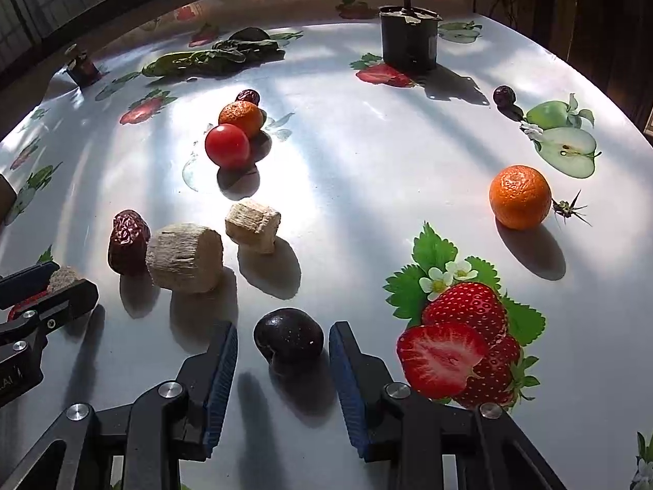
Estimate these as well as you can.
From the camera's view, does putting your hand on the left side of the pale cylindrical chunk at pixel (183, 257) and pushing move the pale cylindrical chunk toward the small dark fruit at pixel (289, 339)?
Yes.
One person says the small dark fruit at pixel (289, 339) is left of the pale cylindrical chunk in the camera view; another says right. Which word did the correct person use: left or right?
Right.
